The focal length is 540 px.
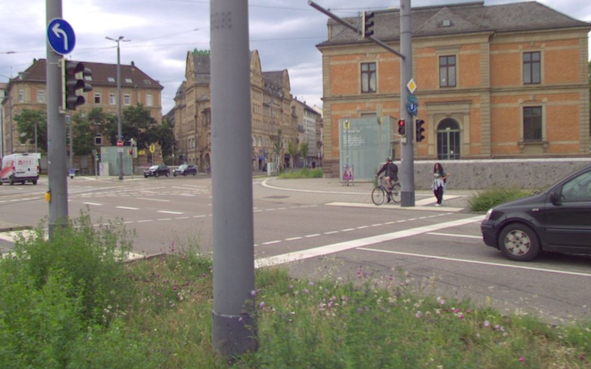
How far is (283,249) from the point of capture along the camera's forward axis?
9216 mm

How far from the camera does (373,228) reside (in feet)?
41.7

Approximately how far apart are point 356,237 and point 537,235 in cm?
389

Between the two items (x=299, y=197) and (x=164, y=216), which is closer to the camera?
(x=164, y=216)

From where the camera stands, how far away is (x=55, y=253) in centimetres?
865

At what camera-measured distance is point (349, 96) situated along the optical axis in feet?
147

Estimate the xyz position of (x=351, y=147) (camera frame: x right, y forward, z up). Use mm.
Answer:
(3714, 36037, 2374)

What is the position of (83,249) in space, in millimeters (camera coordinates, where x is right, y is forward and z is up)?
(-3622, 9151, -1079)

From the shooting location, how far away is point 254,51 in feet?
11.7

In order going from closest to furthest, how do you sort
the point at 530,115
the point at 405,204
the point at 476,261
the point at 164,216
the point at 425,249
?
1. the point at 476,261
2. the point at 425,249
3. the point at 164,216
4. the point at 405,204
5. the point at 530,115

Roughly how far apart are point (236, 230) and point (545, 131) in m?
36.0

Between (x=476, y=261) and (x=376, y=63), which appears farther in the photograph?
(x=376, y=63)

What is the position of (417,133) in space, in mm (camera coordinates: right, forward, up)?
(9586, 42992, 3905)

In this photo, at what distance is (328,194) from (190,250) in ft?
61.0

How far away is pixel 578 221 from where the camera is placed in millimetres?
7484

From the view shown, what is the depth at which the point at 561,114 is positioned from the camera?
41.4m

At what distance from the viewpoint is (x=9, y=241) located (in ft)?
34.2

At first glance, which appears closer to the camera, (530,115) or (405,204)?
(405,204)

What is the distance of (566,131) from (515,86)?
16.0ft

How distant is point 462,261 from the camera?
7.96m

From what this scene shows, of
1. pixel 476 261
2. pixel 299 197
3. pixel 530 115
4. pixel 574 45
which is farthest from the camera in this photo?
pixel 530 115

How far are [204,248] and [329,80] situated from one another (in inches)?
1469

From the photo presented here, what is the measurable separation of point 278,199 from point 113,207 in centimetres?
815
